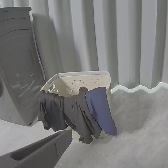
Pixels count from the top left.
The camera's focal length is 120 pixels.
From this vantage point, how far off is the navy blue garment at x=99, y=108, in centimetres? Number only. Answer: 55.6
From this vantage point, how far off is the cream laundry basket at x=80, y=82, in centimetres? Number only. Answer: 86.4
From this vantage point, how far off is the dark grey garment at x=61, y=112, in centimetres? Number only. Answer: 62.4
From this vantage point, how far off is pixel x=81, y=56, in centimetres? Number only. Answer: 113.0
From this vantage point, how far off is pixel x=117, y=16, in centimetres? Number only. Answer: 88.5
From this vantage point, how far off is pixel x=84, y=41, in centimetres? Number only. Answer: 100.6
